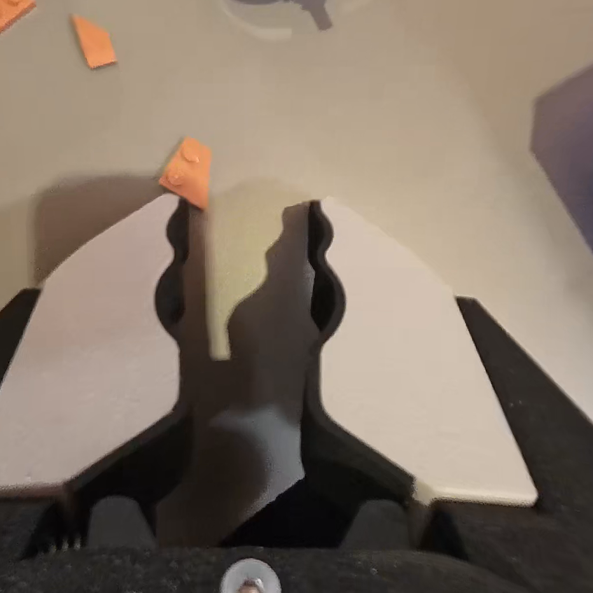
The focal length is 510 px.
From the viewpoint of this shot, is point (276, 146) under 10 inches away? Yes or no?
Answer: Yes.
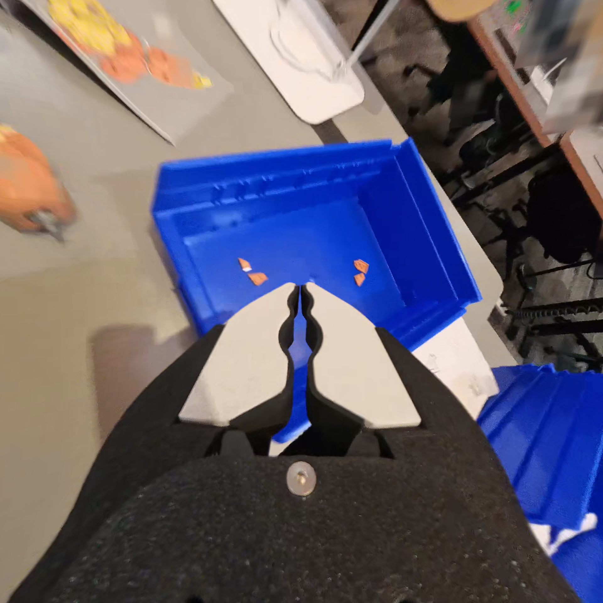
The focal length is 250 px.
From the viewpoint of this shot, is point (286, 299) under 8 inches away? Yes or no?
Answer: Yes.
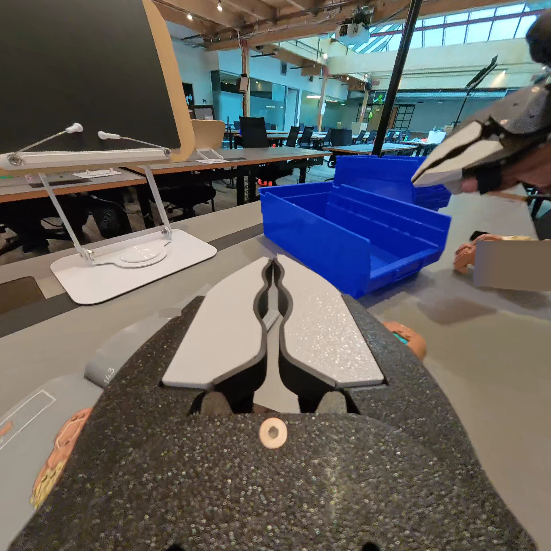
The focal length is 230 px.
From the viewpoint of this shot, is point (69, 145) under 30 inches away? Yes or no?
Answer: Yes.
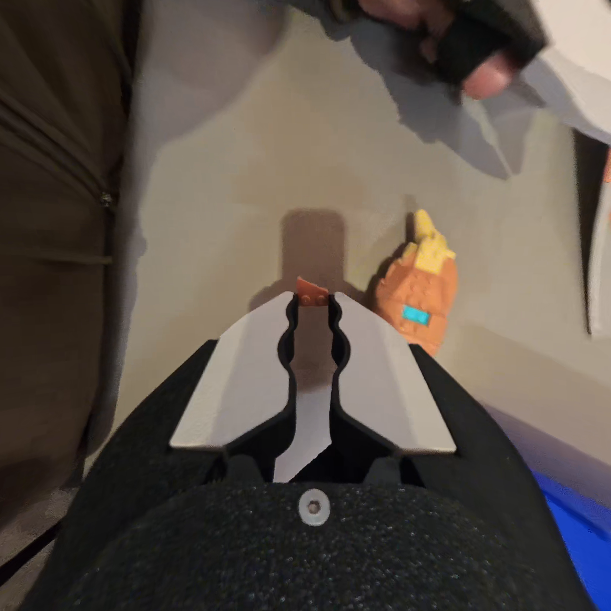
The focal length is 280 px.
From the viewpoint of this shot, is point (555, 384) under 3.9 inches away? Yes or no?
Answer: No.
